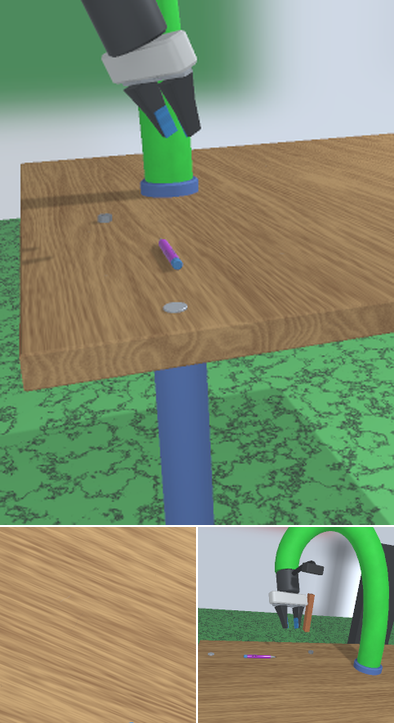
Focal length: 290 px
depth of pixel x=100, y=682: 0.28 m
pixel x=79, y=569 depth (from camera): 0.28 m
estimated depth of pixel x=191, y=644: 0.28 m
